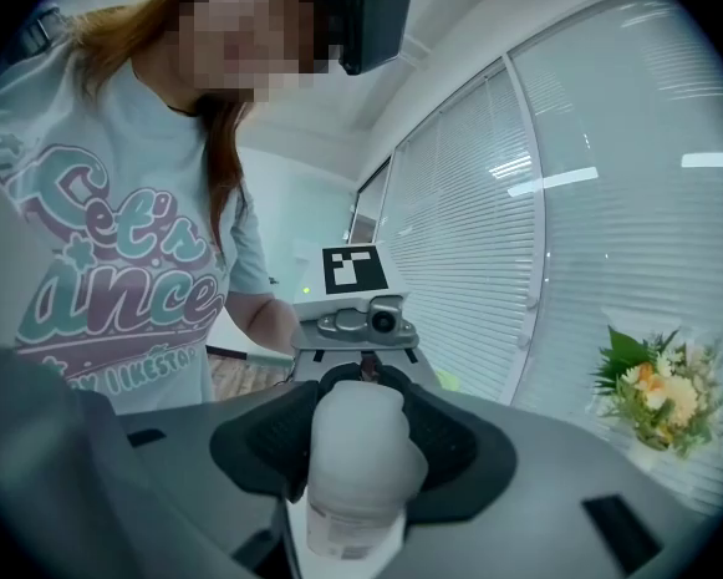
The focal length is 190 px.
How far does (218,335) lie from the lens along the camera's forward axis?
199.9 centimetres

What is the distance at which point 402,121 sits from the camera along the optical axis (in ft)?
4.27

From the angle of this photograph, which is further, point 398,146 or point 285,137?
point 285,137

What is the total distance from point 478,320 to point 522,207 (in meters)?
0.37

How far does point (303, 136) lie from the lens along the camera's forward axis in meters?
2.08

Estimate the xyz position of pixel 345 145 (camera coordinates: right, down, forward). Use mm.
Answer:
(-218, -1963, 2203)

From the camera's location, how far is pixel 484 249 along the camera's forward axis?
548 millimetres

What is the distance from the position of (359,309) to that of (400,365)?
0.05 m

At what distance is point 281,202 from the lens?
6.792 ft

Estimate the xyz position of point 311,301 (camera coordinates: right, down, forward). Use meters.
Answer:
(-0.038, 0.009, 0.140)

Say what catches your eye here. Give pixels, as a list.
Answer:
- container [357, 465]

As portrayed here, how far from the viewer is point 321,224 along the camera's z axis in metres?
2.18

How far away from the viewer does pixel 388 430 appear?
0.256ft

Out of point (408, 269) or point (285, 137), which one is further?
point (285, 137)

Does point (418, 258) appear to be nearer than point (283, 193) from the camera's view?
Yes

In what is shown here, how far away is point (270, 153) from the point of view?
200.7 centimetres

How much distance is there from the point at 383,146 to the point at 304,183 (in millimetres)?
1072

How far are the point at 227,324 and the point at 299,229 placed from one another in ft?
4.82
